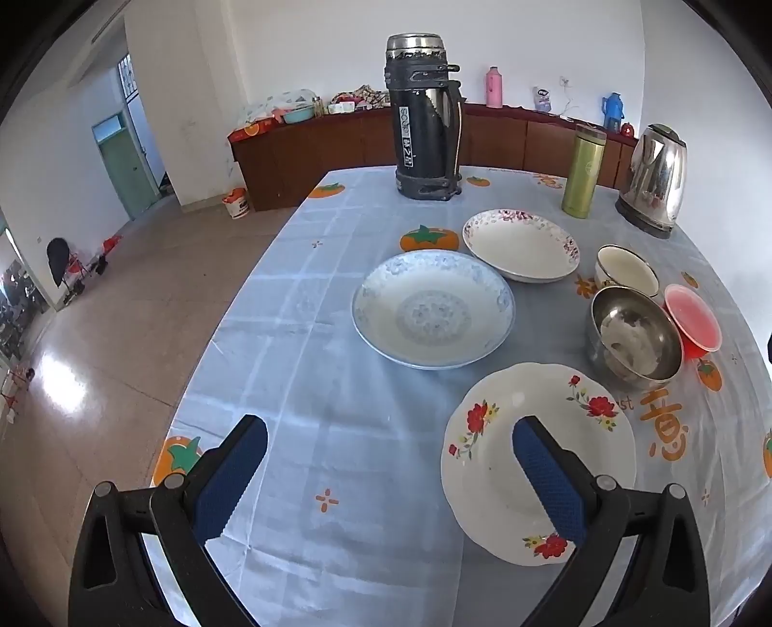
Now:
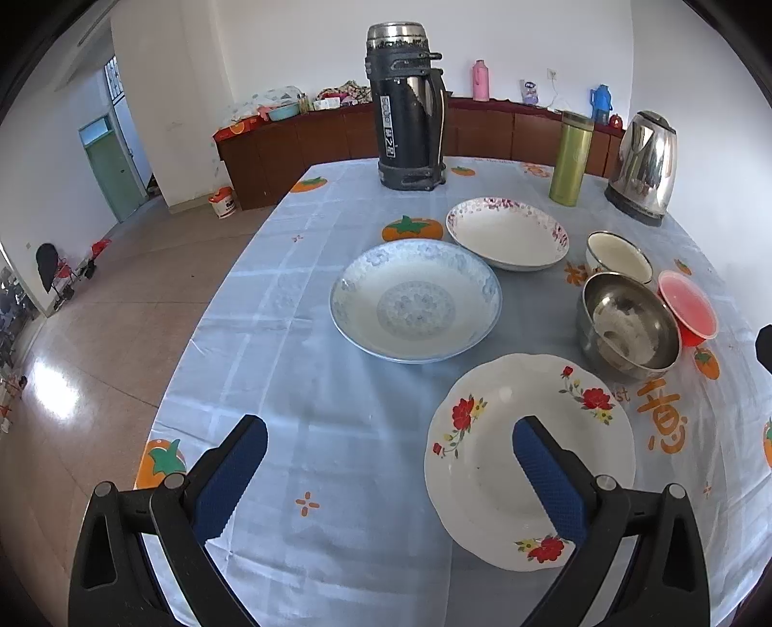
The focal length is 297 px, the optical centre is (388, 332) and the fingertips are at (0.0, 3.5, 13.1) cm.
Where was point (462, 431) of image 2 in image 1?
[476, 434]
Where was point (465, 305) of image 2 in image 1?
[480, 314]
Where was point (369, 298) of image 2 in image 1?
[389, 306]
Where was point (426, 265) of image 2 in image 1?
[443, 275]
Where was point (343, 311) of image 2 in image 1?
[364, 318]
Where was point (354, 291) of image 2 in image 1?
[374, 298]
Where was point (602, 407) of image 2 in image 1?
[606, 414]
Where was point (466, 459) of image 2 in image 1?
[480, 460]
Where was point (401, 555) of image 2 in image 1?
[415, 550]
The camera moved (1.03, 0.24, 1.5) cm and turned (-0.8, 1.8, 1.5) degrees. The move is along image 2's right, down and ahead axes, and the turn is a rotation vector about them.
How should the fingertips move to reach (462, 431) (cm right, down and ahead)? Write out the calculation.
In image 1: (476, 434)
Lens distortion: small
Without the rotation = (476, 434) rotated by (0.8, -1.8, -1.5) degrees = (468, 426)
Disparity in x = 468 - 462 = 6 px, too small to triangulate
Depth ~ 21.9 cm
Right of the camera ~ 5.8 cm
Down from the camera ~ 7.8 cm
From the fingertips = (right, down, depth) - fingertips = (5.8, 7.8, 21.9) - (0.0, 3.5, 13.1) = (5.8, 4.3, 8.8) cm
Between the fingers? no
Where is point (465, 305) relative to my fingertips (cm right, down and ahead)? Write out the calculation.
In image 1: (480, 314)
Lens distortion: small
Without the rotation = (480, 314) rotated by (0.8, -1.8, -1.5) degrees = (469, 308)
Disparity in x = 469 - 465 = 4 px, too small to triangulate
Depth ~ 31.1 cm
Right of the camera ~ 8.3 cm
Down from the camera ~ -2.9 cm
From the fingertips = (right, down, depth) - fingertips = (8.3, -2.9, 31.1) - (0.0, 3.5, 13.1) = (8.3, -6.4, 18.0) cm
Between the fingers? no
